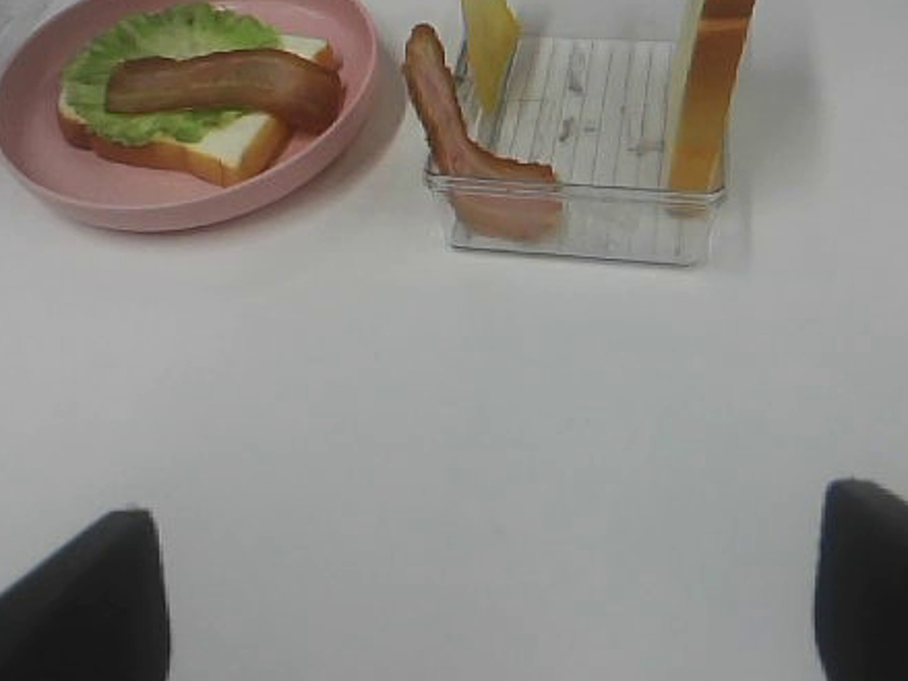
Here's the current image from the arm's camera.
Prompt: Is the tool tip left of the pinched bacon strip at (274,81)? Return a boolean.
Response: false

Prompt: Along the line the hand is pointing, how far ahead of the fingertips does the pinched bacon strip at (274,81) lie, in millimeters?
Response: 439

